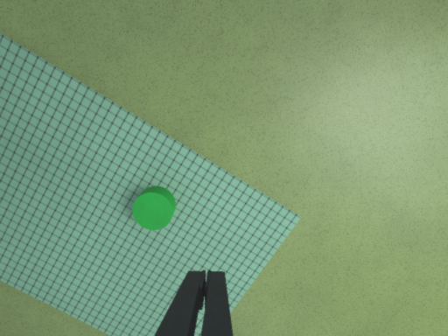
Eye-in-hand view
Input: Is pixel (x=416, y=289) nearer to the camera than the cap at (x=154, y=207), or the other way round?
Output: cap at (x=154, y=207)
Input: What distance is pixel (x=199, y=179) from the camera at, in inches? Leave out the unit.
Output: 12.2
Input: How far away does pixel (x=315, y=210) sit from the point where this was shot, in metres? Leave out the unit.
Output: 0.319
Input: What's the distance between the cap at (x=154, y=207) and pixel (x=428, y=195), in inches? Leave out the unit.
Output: 10.8
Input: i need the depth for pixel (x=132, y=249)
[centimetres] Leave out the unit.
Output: 32.7
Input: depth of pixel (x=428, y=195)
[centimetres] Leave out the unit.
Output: 31.6
